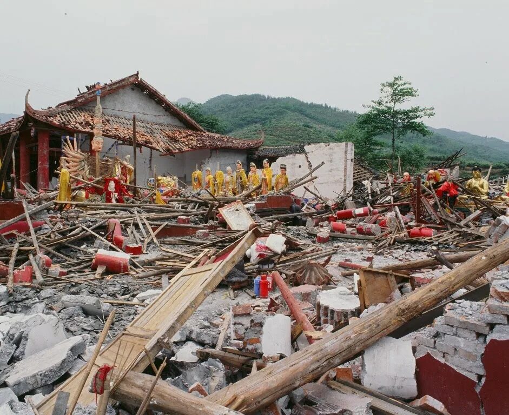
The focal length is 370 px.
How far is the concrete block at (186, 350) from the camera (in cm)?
358.6
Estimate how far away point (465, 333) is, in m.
2.846
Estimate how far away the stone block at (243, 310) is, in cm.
462.5
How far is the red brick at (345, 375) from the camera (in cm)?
308.4
